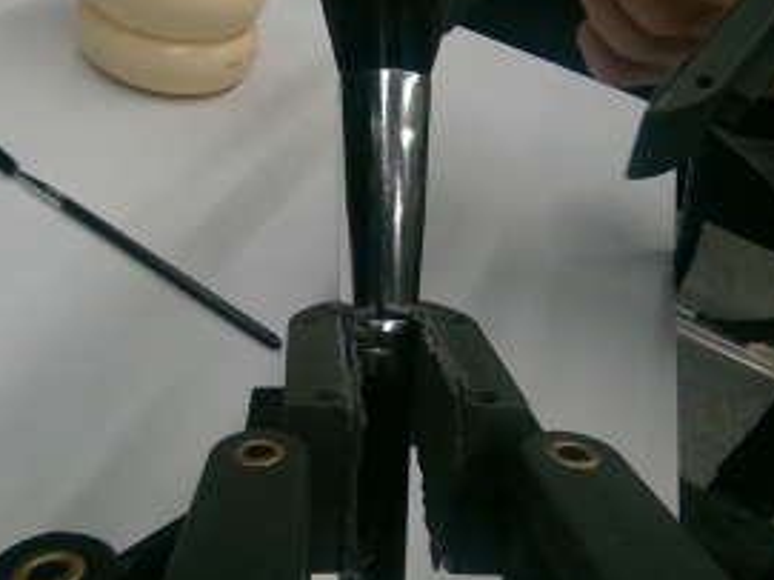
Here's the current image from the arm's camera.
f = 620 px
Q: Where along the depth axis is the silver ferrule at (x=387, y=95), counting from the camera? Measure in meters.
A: That's 0.080 m.
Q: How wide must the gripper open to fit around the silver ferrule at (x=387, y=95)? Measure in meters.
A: Roughly 0.011 m.
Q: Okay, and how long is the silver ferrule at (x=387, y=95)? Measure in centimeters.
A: It's about 3.3 cm long.
